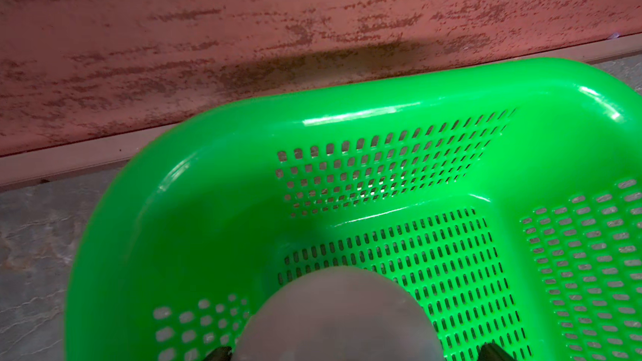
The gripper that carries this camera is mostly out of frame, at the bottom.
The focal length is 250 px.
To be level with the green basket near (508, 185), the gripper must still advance 12 centimeters.
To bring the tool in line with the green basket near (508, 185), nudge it right.
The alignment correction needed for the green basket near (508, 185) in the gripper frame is 11 centimeters right and 2 centimeters up.
